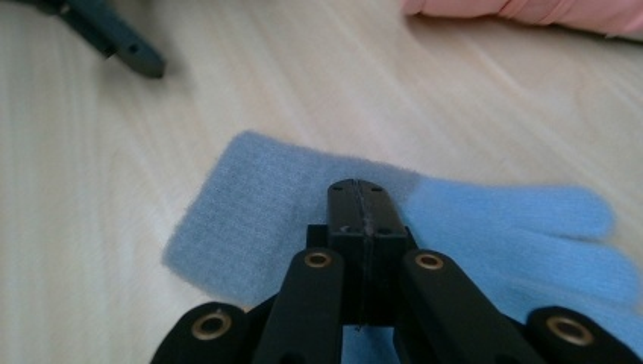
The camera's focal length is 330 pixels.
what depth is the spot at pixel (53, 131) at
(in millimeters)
about 150 millimeters
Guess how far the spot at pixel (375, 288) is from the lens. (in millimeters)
about 75 millimeters
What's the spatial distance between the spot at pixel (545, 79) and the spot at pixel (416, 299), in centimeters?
about 12.3 centimeters
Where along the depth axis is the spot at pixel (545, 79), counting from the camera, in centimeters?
about 13.5 centimeters
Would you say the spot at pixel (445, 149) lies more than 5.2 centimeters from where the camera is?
yes
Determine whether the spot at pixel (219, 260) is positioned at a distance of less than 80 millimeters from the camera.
no
